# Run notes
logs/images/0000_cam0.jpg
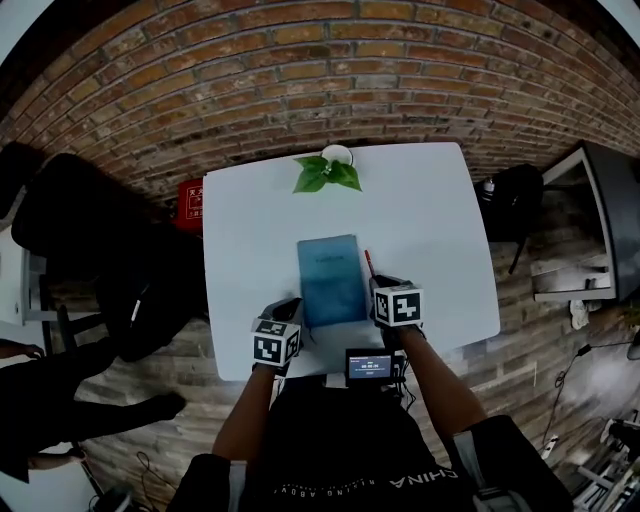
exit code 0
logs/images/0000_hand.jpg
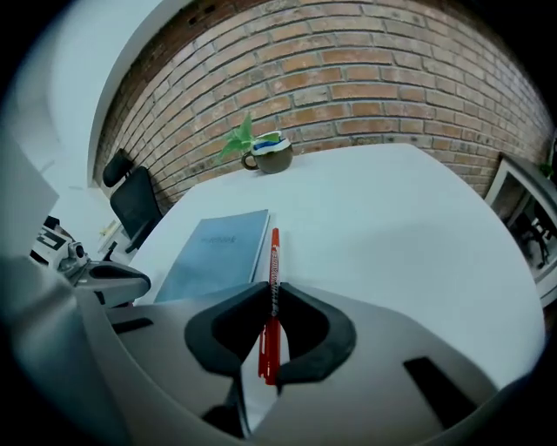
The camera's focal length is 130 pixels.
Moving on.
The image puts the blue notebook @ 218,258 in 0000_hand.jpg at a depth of 16.8 centimetres.
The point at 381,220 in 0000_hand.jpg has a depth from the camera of 13.5 centimetres.
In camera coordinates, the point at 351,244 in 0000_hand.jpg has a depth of 13.0 centimetres.
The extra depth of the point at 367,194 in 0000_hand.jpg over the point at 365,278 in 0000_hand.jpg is 7.2 centimetres.
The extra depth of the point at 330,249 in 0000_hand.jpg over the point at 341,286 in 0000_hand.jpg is 2.9 centimetres.
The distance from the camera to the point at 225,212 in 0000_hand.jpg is 25.6 centimetres.
